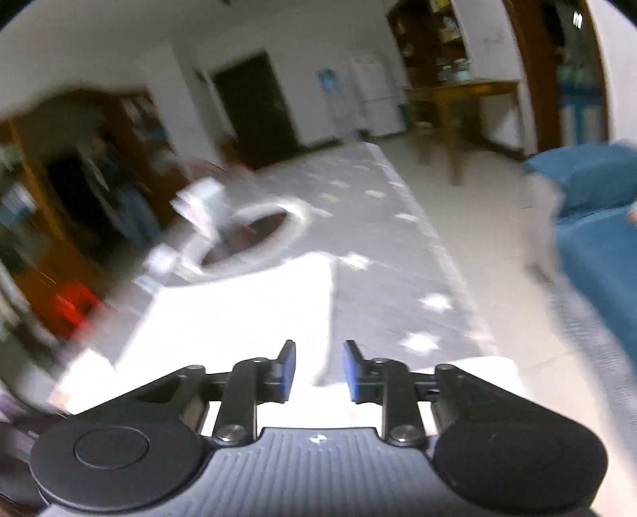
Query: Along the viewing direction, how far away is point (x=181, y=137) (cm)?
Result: 363.8 cm
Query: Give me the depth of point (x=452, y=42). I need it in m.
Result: 2.183 m
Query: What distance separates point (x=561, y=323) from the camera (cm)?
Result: 80.4 cm
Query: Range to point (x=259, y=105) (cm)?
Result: 414.1 cm
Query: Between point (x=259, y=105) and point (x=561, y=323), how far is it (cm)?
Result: 479.7 cm
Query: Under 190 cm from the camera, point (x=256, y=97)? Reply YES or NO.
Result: NO
